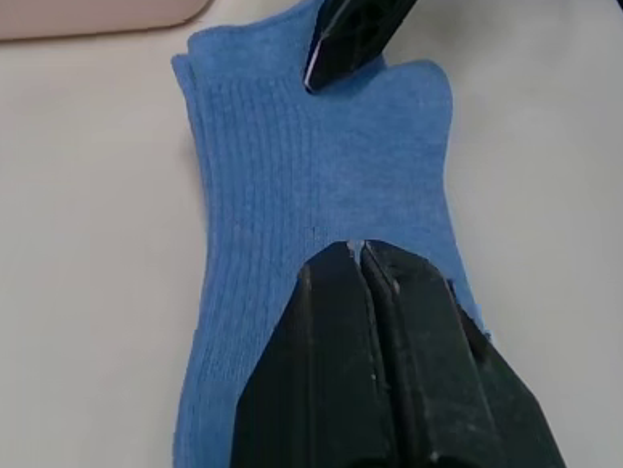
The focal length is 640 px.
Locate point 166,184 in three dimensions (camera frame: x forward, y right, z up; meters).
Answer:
(0.245, -0.057, 0.020)

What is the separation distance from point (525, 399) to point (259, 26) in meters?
0.200

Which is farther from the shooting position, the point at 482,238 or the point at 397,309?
the point at 482,238

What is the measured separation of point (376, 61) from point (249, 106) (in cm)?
5.6

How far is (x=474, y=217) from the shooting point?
8.40 inches

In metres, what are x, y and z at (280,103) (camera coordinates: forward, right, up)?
(0.231, -0.012, 0.048)

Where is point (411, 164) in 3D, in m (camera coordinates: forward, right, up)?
(0.215, 0.033, 0.024)

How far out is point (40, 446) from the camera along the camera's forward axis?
0.172 meters

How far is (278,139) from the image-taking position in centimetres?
22.2

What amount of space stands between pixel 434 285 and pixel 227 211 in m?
0.135

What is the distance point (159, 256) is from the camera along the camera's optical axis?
21.8cm

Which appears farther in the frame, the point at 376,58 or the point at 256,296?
the point at 376,58

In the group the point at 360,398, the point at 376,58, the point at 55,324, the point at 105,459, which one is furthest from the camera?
the point at 376,58

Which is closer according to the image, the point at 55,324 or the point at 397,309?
the point at 397,309

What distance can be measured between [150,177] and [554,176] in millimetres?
151

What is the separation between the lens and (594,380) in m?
0.167

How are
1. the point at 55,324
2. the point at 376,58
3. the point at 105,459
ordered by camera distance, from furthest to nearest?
the point at 376,58 → the point at 55,324 → the point at 105,459

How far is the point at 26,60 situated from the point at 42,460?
24.1cm

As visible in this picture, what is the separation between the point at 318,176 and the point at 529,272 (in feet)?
0.238

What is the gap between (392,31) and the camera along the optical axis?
0.236 metres

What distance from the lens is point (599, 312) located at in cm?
18.1

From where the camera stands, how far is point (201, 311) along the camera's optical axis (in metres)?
0.186

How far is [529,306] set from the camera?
18.5cm
